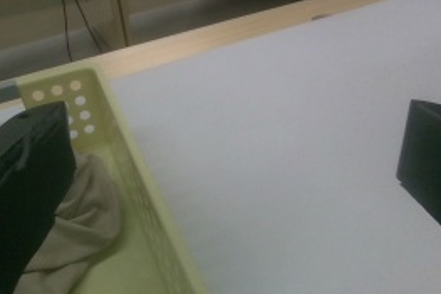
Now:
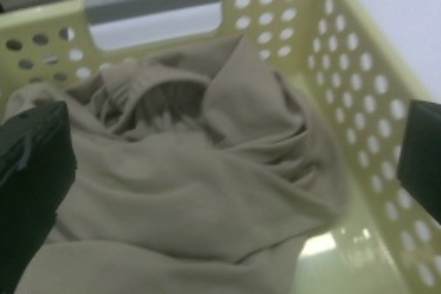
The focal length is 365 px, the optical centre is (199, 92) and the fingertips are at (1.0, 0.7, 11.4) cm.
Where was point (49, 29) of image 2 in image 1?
out of view
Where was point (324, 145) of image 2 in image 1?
[102, 190]
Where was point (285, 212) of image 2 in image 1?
[62, 243]
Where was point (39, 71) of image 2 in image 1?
out of view
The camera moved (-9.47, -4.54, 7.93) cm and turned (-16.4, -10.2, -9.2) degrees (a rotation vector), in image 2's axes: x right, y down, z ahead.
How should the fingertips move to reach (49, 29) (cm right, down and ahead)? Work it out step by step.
Same point in image 1: out of view, so can't triangulate
Estimated depth ≈ 20.4 cm
Right of the camera = (x − centre x) × depth / focal length = (49 − 199) × 20.4 / 365 = -8.4 cm
Down from the camera = (y − centre y) × depth / focal length = (29 − 92) × 20.4 / 365 = -3.5 cm
Offset = (right, down, depth) − fingertips = (-8.4, -3.5, 20.4) − (1.0, 0.7, 11.4) = (-9.4, -4.2, 9.0) cm
Between the fingers? no
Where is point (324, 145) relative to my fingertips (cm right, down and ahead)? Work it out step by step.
Same point in image 1: (102, 190)
Lens distortion: small
Without the rotation = (102, 190) rotated by (16.4, 10.2, 9.2) degrees = (166, 72)
Shift in x = 166 − 324 = -158 px
Pixels from centre = 166 − 199 = -33 px
Depth = (focal length × move right − pixels from centre × move ahead) / shift = (365 × (-9.47) − (-33) × 7.93) / (-158) = (-3456.55 − (-261.69)) / (-158) = -3194.86 / (-158) = 20.2 cm
Right of the camera = (x − centre x) × depth / focal length = (324 − 199) × 20.2 / 365 = 6.9 cm
Down from the camera = (y − centre y) × depth / focal length = (145 − 92) × 20.2 / 365 = 2.9 cm
Offset = (right, down, depth) − fingertips = (6.9, 2.9, 20.2) − (1.0, 0.7, 11.4) = (5.9, 2.2, 8.8) cm
Between the fingers? no
